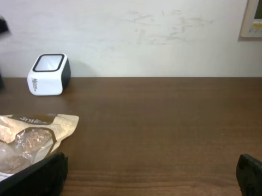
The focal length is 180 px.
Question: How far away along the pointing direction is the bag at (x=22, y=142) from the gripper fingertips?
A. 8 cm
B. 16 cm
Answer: B. 16 cm

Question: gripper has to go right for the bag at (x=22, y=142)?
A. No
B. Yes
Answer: A. No

